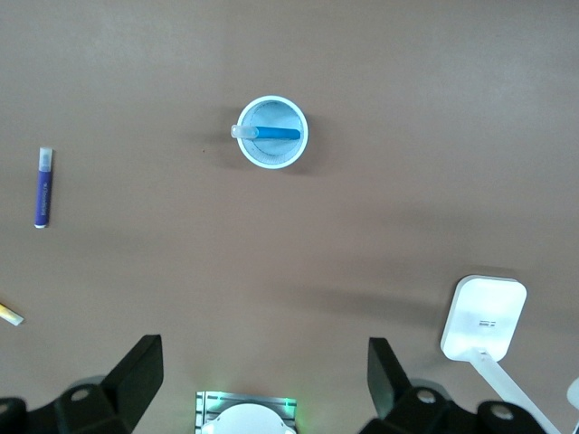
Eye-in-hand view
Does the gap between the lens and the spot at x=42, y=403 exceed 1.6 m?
Nope.
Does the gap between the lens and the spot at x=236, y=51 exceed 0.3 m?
Yep.
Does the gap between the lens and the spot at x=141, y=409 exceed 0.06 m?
Yep.
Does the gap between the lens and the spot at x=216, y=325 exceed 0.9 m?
Nope.
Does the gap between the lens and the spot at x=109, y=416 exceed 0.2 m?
Nope.
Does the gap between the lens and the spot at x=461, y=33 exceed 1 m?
Nope.
